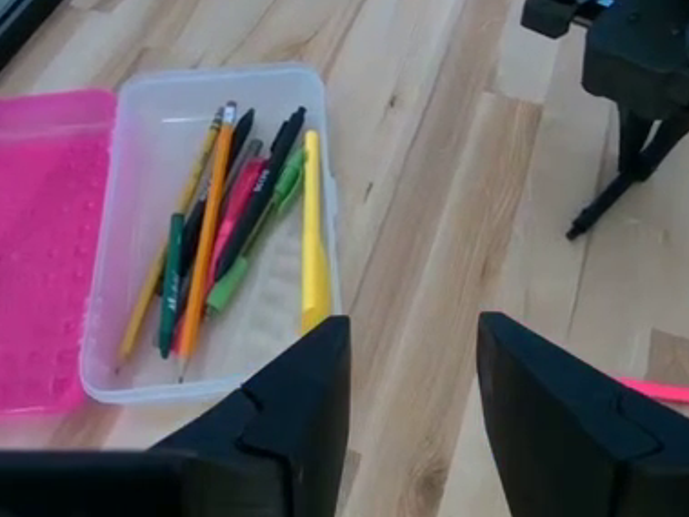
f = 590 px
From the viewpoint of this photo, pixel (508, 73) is 42.0 centimeters away.
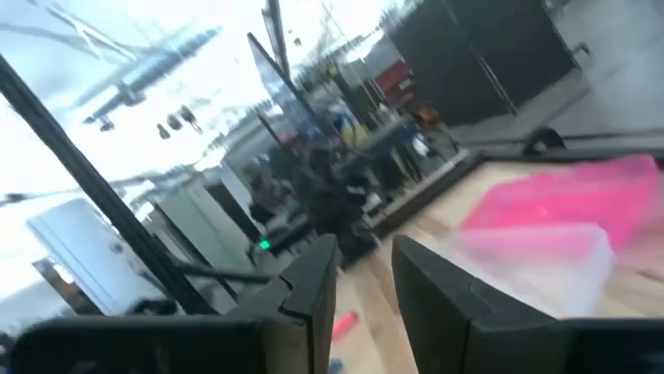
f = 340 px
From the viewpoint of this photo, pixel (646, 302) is 27.4 centimeters away.
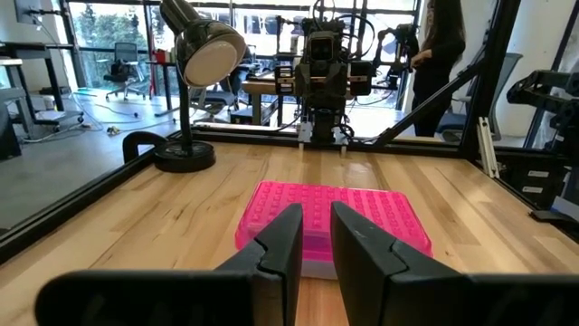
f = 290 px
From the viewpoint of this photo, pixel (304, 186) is 40.1 centimeters away.
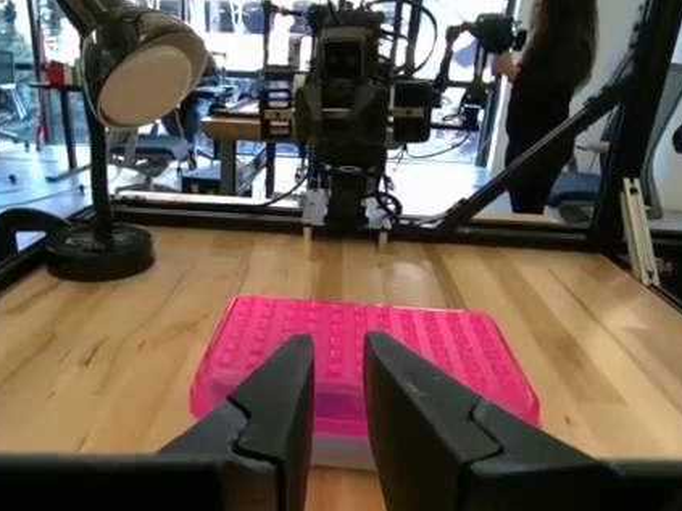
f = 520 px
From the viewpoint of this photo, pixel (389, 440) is 8.6 centimeters away.
